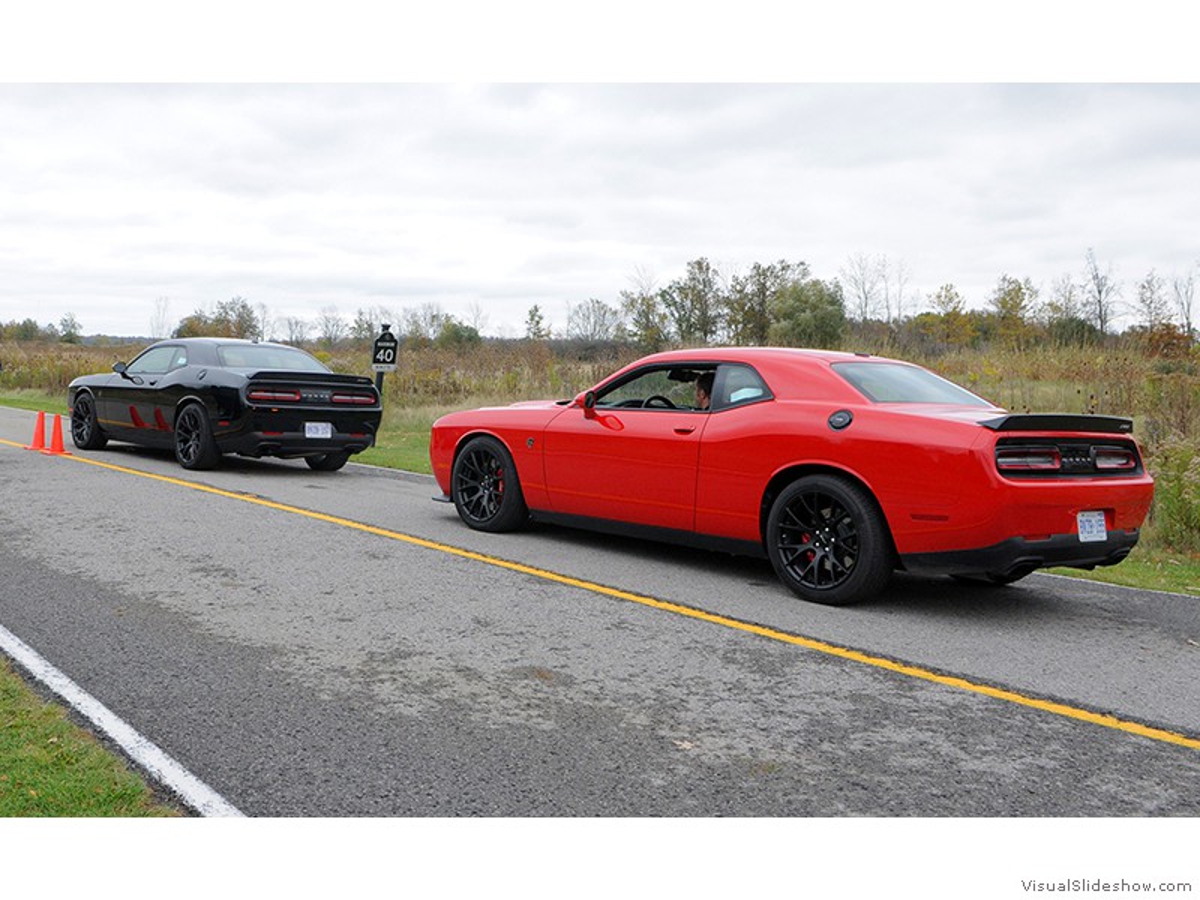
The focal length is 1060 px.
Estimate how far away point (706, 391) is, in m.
7.01
